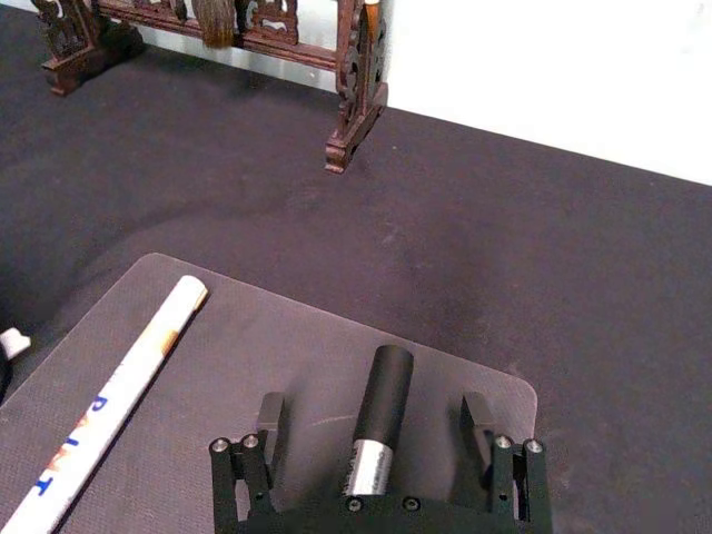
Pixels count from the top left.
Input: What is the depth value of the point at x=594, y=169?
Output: 12.5 inches
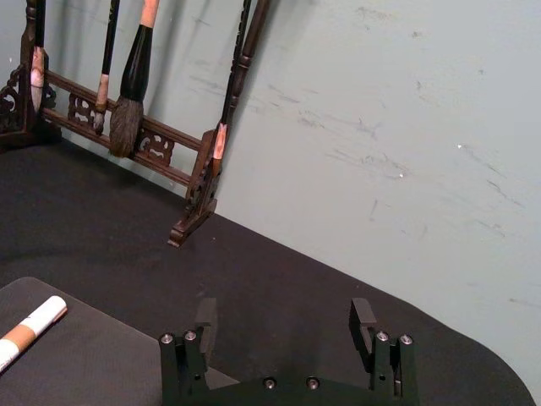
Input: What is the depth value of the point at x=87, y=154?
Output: 18.4 inches
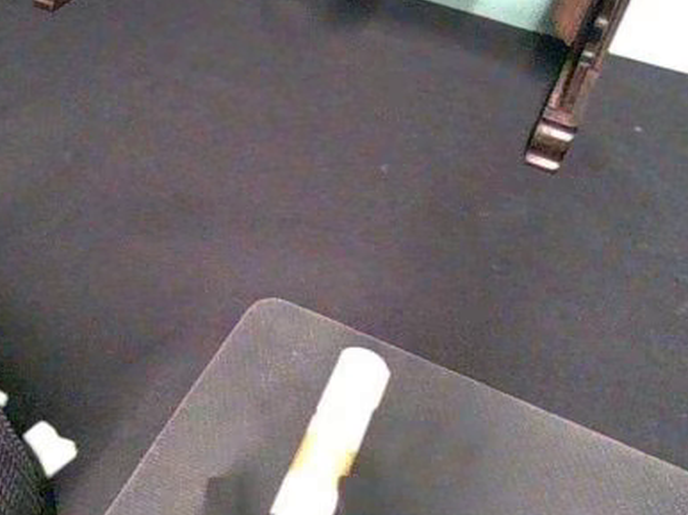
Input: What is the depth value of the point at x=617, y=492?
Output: 7.7 inches
